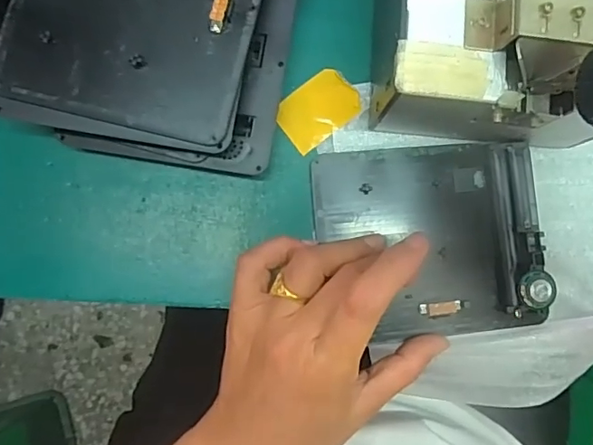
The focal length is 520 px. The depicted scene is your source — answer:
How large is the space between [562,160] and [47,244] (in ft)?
0.997

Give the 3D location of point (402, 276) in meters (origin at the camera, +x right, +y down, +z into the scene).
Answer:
(0.050, 0.025, 0.240)

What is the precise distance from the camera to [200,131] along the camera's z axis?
0.254m

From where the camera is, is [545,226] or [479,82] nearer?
[479,82]

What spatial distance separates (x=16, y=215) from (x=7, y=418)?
0.759 m

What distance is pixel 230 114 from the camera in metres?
0.257

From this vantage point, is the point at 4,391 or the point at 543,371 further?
the point at 4,391

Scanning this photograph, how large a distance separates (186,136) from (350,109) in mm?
99

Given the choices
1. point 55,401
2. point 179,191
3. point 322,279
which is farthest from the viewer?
point 55,401

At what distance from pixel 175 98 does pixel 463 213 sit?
0.175 metres

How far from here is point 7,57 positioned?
0.250 m

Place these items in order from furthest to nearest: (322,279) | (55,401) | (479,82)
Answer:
(55,401) → (322,279) → (479,82)

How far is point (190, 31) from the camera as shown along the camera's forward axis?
255 millimetres

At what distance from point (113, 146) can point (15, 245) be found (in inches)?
3.26

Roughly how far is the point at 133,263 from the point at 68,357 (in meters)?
0.805

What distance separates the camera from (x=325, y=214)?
29.7 centimetres

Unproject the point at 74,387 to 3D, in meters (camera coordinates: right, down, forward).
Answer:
(-0.396, 0.297, 1.011)

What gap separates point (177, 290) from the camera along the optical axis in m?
0.300

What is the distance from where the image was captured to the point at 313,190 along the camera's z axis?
11.64 inches

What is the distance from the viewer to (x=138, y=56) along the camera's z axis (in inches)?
9.75

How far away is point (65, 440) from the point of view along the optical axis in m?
1.006

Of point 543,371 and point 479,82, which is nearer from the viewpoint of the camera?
point 479,82

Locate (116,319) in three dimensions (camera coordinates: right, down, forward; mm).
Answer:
(-331, 179, 1027)
